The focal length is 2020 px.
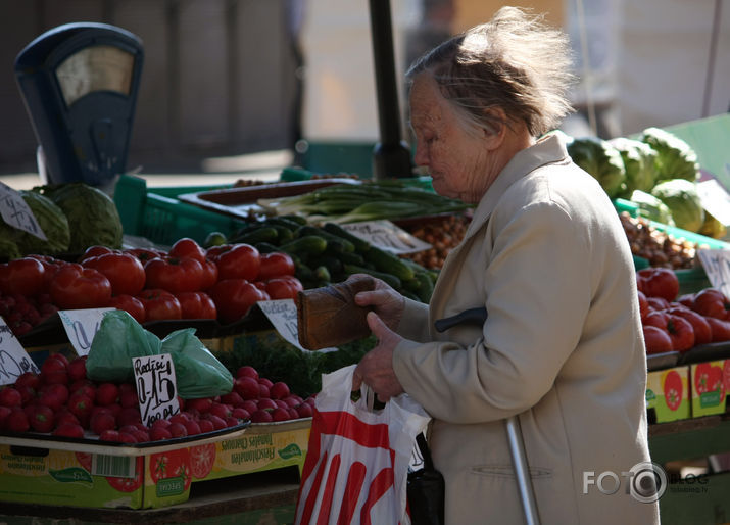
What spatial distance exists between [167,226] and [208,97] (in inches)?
1007

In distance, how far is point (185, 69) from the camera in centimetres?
3400

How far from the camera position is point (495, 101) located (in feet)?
12.6

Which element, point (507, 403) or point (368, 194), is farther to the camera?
point (368, 194)

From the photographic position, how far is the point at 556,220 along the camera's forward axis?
11.9 feet

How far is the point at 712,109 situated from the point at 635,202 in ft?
19.6

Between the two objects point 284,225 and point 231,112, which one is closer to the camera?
point 284,225

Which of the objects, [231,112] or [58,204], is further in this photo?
[231,112]

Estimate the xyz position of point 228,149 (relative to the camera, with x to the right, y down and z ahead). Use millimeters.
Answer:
(-2500, -2061, 36875)

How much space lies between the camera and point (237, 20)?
117 feet

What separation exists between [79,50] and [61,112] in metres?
0.33

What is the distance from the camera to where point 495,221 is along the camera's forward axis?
382 cm

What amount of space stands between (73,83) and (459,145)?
20.9 feet

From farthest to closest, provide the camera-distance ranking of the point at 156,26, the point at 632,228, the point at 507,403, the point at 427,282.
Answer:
the point at 156,26, the point at 632,228, the point at 427,282, the point at 507,403

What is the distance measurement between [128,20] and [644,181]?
819 inches

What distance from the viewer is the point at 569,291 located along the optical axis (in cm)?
359

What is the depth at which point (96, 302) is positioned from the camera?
645cm

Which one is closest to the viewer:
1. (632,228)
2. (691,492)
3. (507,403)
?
(507,403)

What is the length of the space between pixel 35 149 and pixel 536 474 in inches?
1061

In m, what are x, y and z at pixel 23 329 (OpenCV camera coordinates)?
(-1.03, 0.20, 6.12)

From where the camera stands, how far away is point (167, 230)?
1013 centimetres

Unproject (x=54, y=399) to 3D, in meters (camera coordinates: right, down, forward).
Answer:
(-0.77, 0.34, 4.98)

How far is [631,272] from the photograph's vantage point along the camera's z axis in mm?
3861
